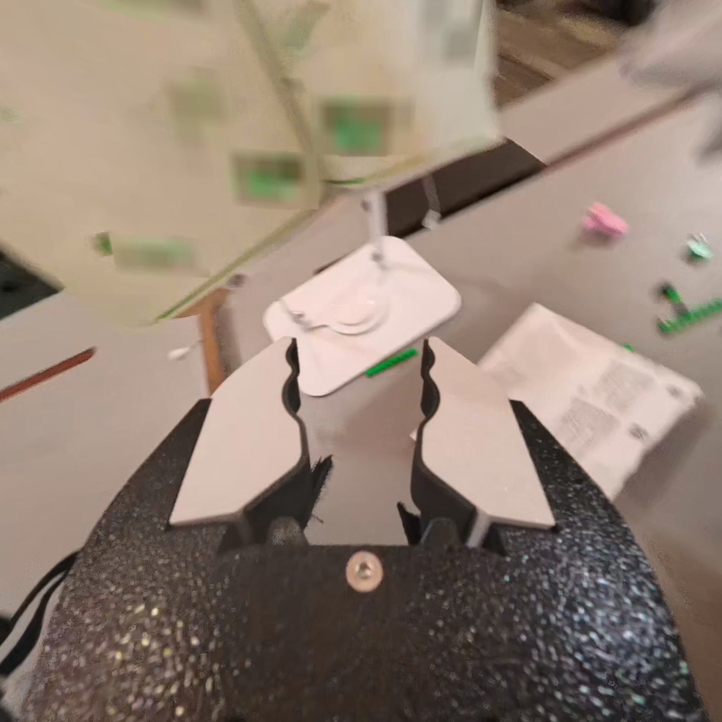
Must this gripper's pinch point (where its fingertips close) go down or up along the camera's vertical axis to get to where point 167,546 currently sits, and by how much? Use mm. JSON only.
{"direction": "down", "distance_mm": 44}

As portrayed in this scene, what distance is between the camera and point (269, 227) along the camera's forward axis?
21.9 centimetres

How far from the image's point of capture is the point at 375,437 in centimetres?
32.0

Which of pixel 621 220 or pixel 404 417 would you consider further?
pixel 621 220

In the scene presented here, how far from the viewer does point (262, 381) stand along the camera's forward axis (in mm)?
99

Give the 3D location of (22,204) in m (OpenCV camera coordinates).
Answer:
(-0.185, -0.085, 0.166)

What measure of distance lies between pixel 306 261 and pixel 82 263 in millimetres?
302

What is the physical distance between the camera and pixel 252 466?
71 millimetres

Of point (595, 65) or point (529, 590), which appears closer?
point (529, 590)

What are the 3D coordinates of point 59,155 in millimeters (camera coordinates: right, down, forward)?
(-160, -109, 161)

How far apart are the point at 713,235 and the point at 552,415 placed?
29.9cm

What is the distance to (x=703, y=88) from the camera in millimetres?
75

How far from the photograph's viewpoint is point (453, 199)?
0.452m

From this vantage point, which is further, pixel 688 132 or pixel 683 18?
pixel 688 132

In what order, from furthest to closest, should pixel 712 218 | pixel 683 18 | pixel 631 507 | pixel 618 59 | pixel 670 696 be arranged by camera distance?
1. pixel 618 59
2. pixel 712 218
3. pixel 631 507
4. pixel 683 18
5. pixel 670 696

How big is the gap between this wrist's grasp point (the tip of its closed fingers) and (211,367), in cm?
28.3

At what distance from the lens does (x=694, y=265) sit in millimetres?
326

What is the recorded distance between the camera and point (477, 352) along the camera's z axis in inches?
13.30

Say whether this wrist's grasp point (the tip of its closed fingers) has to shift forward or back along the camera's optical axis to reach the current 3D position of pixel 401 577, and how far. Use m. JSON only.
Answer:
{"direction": "back", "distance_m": 0.095}

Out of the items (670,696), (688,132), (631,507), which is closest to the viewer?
(670,696)

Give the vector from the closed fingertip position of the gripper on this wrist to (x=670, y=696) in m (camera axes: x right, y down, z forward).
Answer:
(0.041, 0.054, -0.103)

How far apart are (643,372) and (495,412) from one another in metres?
0.286

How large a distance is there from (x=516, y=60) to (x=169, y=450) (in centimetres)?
280.0

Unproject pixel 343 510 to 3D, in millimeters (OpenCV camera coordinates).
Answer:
(-17, 145, 294)

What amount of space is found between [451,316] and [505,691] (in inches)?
13.87

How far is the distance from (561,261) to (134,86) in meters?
0.416

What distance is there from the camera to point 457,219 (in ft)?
1.422
